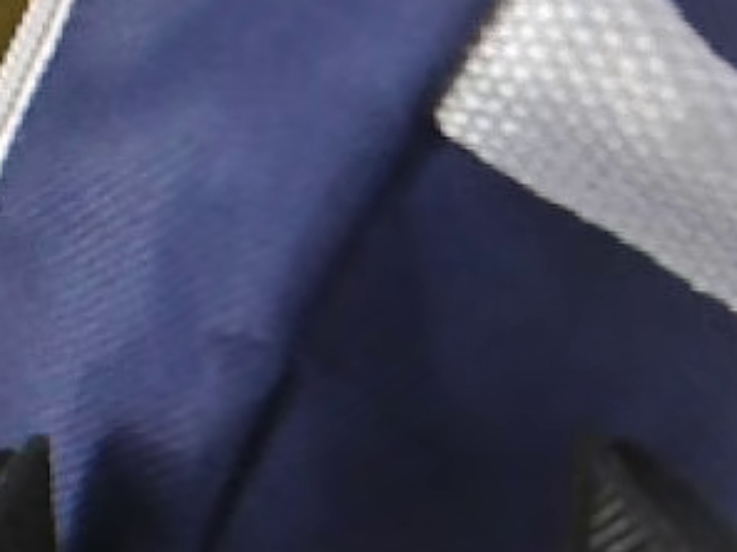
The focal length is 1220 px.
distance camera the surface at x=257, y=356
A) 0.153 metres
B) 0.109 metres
B

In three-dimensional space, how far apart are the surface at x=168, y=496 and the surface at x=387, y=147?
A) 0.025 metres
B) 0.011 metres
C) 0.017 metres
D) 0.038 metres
D

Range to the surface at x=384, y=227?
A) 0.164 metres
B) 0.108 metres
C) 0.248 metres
B

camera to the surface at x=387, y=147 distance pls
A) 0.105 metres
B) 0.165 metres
A

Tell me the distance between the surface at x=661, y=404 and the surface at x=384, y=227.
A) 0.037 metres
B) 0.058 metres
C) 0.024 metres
A

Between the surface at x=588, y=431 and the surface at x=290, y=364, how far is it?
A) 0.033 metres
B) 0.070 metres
A

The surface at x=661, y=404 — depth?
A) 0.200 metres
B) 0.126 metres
B

